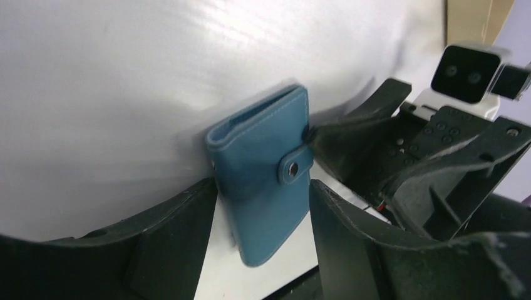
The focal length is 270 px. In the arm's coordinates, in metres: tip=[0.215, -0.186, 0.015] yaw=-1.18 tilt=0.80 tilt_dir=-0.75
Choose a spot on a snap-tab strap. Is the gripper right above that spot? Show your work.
Snap-tab strap: pixel (297, 160)
Spot straight below the gripper: (259, 182)
Offset right in the picture ≈ 0.030 m
Offset up in the picture ≈ 0.001 m
Picture right, in the arm's axes = (cos(yaw), sin(yaw)) = (cos(-1.18), sin(-1.18)) = (0.381, -0.925)
Picture up, in the arm's axes = (-sin(yaw), cos(yaw)) = (0.925, 0.381)
Move = offset right × picture right + offset up × picture up = 0.030 × (0.381, -0.925) + 0.001 × (0.925, 0.381) = (0.012, -0.027) m
Goal = tip + move = (0.215, -0.186) + (0.012, -0.027) = (0.227, -0.213) m
Length of the move = √(0.012² + (-0.027)²) = 0.030 m
Lined up (within 0.02 m)? 0.030 ≥ 0.02, so no
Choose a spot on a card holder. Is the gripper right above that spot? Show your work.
Card holder: pixel (260, 154)
Spot straight below the gripper: (259, 182)
Offset right in the picture ≈ 0.002 m
Offset up in the picture ≈ 0.016 m
Picture right, in the arm's axes = (cos(yaw), sin(yaw)) = (cos(-1.18), sin(-1.18)) = (0.381, -0.925)
Picture up, in the arm's axes = (-sin(yaw), cos(yaw)) = (0.925, 0.381)
Move = offset right × picture right + offset up × picture up = 0.002 × (0.381, -0.925) + 0.016 × (0.925, 0.381) = (0.016, 0.004) m
Goal = tip + move = (0.215, -0.186) + (0.016, 0.004) = (0.231, -0.182) m
Length of the move = √(0.016² + 0.004²) = 0.016 m
Lined up (within 0.02 m)? 0.016 < 0.02, so yes
